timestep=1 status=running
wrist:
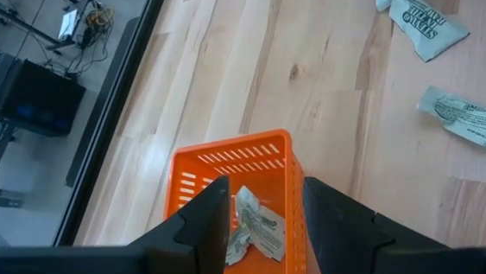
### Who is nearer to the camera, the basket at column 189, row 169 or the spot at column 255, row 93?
the basket at column 189, row 169

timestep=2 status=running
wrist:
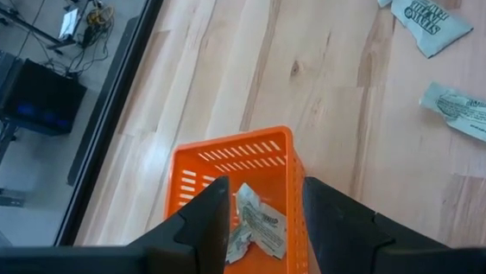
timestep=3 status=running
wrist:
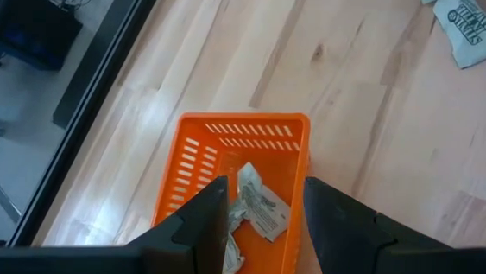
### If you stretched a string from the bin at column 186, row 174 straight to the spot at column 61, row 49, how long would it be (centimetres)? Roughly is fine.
245 centimeters

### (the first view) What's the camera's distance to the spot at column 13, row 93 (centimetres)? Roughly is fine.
198 centimeters

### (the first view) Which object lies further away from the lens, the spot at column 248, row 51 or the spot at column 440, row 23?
the spot at column 248, row 51

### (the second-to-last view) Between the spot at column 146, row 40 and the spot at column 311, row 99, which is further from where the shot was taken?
the spot at column 146, row 40

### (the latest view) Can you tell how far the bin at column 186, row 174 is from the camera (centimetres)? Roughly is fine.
24 centimeters

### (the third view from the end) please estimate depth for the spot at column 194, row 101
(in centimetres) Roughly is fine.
34 centimeters

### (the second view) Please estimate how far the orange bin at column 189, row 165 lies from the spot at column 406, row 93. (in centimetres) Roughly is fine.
19 centimeters

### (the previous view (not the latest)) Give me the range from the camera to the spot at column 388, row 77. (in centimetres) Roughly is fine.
22 centimeters

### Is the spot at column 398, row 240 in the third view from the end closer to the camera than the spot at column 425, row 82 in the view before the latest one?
yes

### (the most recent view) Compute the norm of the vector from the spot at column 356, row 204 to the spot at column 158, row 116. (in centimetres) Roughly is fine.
29 centimeters

